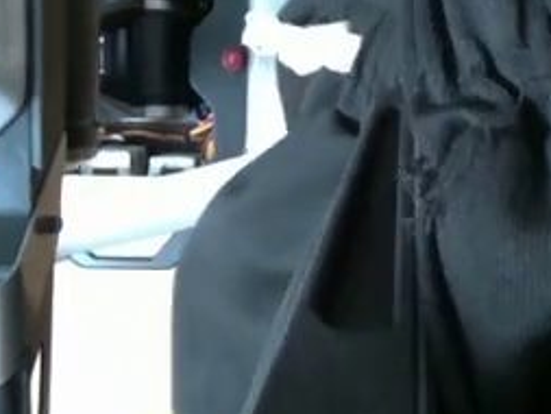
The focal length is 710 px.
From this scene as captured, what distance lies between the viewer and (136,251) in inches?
42.22

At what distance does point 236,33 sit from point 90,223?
328mm

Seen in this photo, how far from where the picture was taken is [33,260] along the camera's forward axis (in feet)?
1.327

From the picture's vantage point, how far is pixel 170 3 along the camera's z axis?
994 mm

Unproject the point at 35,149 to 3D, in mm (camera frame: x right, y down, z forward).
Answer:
(-120, -31, 394)

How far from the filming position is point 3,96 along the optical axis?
38.2 centimetres

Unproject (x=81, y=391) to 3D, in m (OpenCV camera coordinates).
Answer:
(-0.334, 0.327, 1.398)

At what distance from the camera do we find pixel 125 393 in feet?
4.543

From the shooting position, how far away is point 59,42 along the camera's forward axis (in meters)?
0.430

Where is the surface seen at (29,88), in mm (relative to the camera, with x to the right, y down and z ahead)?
(-124, -63, 393)

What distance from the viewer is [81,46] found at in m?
0.472

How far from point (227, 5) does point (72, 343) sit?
71.9 centimetres

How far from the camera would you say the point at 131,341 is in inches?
53.69

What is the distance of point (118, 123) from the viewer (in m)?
1.082
